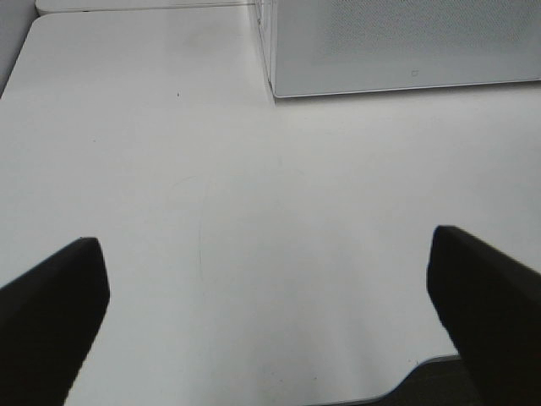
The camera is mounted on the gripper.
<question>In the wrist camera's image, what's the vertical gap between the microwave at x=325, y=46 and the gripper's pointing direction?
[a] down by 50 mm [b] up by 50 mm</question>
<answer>b</answer>
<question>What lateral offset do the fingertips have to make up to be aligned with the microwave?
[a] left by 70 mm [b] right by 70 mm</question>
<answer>b</answer>
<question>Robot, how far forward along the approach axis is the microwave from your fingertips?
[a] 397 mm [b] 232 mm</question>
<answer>a</answer>
